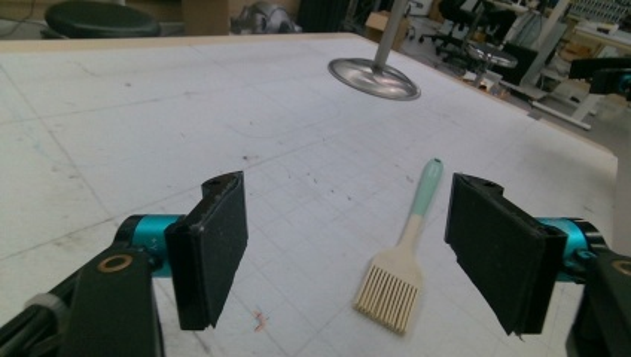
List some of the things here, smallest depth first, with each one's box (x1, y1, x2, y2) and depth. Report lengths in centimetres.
1. round metal stand base: [329, 58, 421, 101], 48.1 cm
2. black round stool: [45, 0, 161, 39], 94.5 cm
3. black round stool: [467, 42, 518, 88], 196.3 cm
4. cardboard box: [365, 12, 409, 51], 276.0 cm

